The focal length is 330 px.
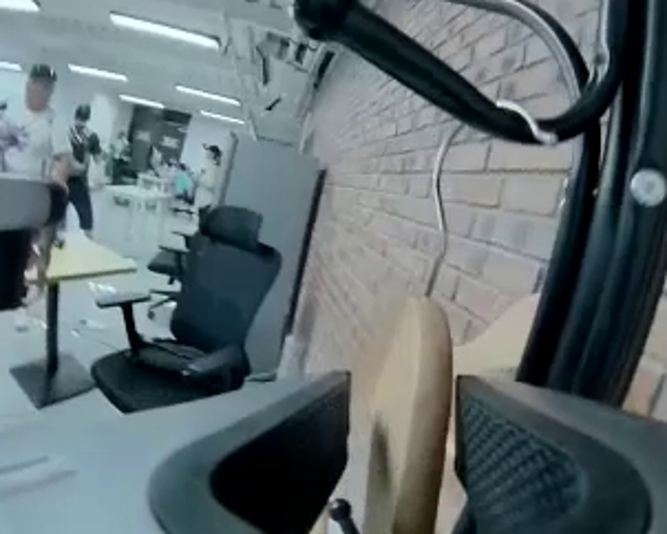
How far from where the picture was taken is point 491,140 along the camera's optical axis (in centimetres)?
47.7

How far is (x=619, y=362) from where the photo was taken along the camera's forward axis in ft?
0.301

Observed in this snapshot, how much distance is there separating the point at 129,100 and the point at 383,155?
15.447ft

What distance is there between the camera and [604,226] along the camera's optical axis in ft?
0.301

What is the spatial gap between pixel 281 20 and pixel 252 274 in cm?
256.2

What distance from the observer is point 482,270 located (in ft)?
1.557

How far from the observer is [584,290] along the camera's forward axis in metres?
0.099

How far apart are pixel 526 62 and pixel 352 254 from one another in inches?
32.75

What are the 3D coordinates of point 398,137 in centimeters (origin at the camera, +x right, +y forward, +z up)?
(17.7, 88.3, 36.5)

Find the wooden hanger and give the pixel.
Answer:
[400,521]

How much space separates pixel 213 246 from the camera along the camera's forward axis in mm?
1517

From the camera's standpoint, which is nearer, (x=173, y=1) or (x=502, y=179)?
(x=502, y=179)

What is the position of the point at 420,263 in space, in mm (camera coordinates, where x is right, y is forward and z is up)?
(178, 673, 5)

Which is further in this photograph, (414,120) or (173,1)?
(173,1)

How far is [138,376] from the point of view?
3.953 feet

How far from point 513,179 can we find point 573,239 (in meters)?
0.370

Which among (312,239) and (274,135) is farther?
(274,135)

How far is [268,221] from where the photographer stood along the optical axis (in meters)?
1.922
